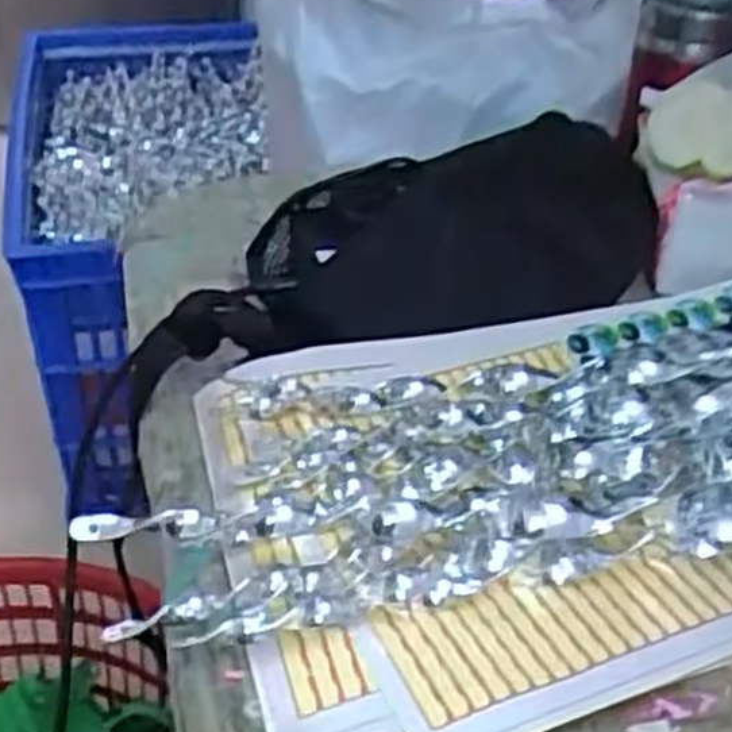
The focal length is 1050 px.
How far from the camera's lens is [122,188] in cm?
139.9

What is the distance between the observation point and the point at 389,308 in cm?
56.9

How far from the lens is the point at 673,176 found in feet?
2.099

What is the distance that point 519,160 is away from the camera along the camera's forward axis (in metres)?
0.681

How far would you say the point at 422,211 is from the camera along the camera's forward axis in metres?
0.577

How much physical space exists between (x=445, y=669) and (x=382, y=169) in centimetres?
33.1

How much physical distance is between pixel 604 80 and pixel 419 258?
36.6 cm

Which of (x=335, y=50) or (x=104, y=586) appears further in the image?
(x=104, y=586)

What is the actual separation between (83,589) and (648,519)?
73.6 cm

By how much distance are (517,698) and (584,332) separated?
255 mm

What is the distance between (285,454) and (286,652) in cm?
10.2

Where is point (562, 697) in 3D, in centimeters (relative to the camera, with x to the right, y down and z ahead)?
(7.3, 12.3, 38.8)

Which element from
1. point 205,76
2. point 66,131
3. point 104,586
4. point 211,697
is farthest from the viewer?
point 205,76

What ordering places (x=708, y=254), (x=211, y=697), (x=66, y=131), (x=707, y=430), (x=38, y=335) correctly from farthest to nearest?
(x=66, y=131), (x=38, y=335), (x=708, y=254), (x=707, y=430), (x=211, y=697)

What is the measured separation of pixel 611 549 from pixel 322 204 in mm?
289

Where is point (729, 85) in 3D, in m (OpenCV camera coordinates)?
(0.224, -0.172, 0.645)

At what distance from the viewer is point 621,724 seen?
0.391m

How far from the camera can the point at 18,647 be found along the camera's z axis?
3.460 ft

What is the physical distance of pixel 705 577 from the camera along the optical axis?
448 mm

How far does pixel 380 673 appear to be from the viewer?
398mm

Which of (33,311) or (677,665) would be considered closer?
(677,665)

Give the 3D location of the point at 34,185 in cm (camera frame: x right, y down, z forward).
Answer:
(-42.5, -23.1, 135.1)

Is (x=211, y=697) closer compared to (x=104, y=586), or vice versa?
(x=211, y=697)
